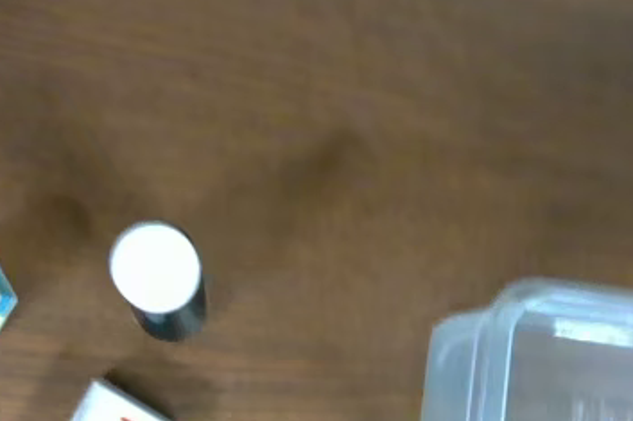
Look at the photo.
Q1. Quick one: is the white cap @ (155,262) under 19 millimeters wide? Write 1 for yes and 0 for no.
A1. 0

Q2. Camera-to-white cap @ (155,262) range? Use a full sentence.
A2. In camera coordinates, the white cap @ (155,262) has a depth of 203 millimeters.

